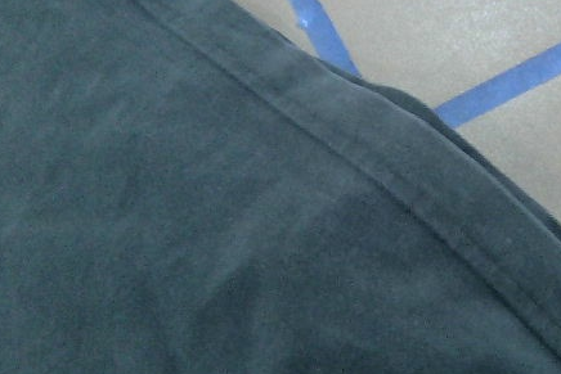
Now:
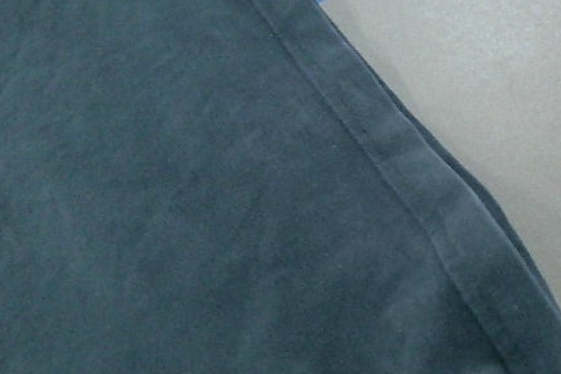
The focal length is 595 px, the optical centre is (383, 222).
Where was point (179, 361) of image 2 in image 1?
out of view
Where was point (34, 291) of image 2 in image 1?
out of view
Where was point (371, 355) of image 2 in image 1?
out of view
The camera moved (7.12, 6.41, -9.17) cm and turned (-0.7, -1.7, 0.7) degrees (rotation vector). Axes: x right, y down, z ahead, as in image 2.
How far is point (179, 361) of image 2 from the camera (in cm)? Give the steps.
Same point in image 1: out of view, so can't triangulate
Depth by eye ≈ 23.4 cm
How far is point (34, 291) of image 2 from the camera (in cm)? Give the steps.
Same point in image 1: out of view, so can't triangulate
Depth by eye ≈ 26.1 cm
